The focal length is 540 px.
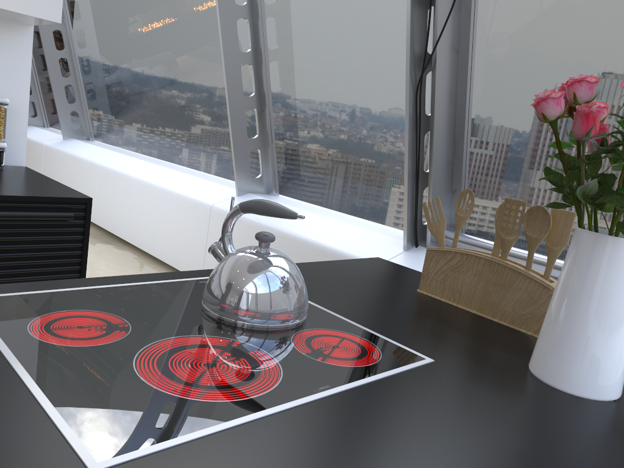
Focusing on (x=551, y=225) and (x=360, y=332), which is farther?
(x=551, y=225)

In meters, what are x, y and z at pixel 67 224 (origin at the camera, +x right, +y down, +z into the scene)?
(-0.93, -0.04, 2.07)

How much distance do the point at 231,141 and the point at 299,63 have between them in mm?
720

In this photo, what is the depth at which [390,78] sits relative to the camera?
9.89 feet

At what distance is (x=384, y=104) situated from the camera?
10.2 ft

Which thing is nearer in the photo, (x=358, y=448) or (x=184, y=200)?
(x=358, y=448)

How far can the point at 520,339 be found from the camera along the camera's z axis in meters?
1.21

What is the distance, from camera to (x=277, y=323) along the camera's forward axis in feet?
3.41

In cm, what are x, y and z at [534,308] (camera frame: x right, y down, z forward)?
(52, 17, 126)

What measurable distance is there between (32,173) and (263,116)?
181cm

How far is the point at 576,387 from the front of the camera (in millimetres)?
946

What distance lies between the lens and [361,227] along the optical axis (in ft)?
10.6

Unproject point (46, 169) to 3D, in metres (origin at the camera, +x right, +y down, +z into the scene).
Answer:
(-3.05, -0.74, 6.19)

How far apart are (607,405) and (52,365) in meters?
0.90

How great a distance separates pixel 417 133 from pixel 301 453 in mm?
2226

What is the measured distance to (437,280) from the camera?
145 centimetres

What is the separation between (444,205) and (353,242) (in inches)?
21.3

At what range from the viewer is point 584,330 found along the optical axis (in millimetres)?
938

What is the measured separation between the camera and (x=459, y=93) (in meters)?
2.70

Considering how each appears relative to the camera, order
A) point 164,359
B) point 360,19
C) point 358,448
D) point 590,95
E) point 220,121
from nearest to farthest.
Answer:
point 358,448 < point 164,359 < point 590,95 < point 360,19 < point 220,121

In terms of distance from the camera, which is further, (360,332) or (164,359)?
(360,332)

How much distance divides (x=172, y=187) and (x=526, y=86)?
2.78 meters

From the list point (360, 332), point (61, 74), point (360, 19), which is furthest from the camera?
point (61, 74)
